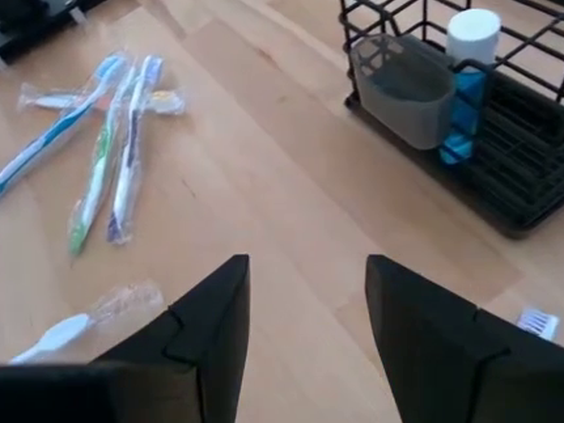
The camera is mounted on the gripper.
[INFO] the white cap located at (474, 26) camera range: 19.3 cm
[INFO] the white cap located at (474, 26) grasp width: 2.1 cm
